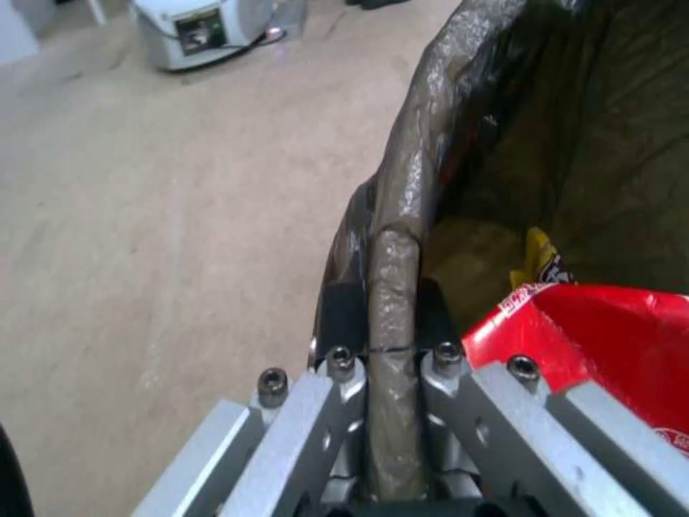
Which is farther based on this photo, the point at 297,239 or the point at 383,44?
the point at 383,44

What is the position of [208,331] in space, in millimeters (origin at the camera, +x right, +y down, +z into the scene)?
(-279, 106, 714)

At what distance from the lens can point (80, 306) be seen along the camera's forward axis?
2.626 feet

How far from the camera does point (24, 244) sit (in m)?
0.958

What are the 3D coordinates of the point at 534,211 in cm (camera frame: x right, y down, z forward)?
(13.5, -2.7, 25.0)

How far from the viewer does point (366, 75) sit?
118.0 centimetres

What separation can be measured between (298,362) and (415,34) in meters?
1.061

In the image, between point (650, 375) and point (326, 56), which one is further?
point (326, 56)

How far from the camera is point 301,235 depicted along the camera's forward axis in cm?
82.2

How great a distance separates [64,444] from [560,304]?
790mm

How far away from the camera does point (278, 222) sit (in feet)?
2.811

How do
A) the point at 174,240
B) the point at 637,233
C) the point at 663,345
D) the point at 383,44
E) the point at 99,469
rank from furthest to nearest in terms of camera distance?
the point at 383,44 > the point at 174,240 > the point at 99,469 > the point at 637,233 > the point at 663,345

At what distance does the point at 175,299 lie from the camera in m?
0.771

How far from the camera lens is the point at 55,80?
62.96 inches

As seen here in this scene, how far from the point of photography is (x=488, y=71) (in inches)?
5.90

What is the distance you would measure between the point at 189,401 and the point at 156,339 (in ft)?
0.493

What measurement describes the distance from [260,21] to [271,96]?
0.397m

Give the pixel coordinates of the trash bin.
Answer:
(402,187)
